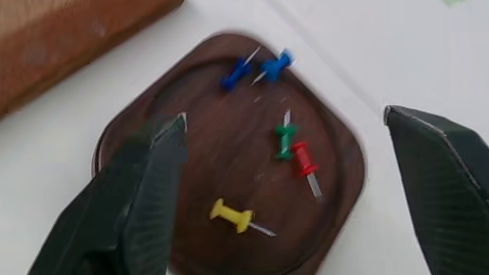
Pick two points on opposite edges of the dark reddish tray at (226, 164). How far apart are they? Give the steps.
Physical size ≈ 9.8 cm
Endpoints: (151, 87), (321, 263)
Apparent size = √((321 − 151)² + (263 − 87)²) = 245 px
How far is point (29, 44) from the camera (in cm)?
13.9
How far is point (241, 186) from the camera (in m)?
0.16
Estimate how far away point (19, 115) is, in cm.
14.0
